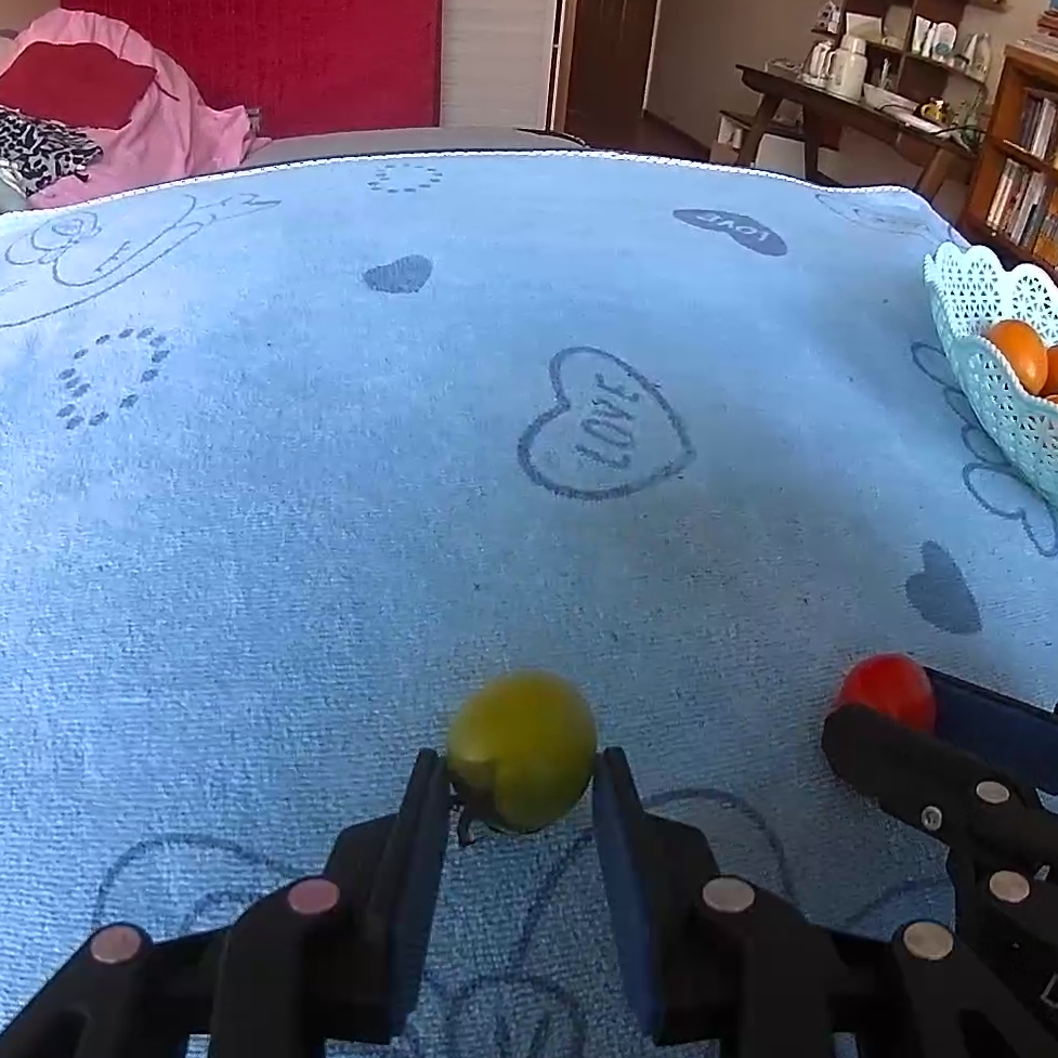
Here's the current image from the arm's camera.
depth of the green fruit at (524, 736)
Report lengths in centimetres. It's about 11.4 centimetres away.
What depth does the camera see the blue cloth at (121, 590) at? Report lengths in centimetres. Somewhere near 15.6 centimetres.
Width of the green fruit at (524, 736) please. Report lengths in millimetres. 26 millimetres wide.
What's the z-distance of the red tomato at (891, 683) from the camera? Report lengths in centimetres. The camera is 14.0 centimetres from the red tomato at (891, 683).
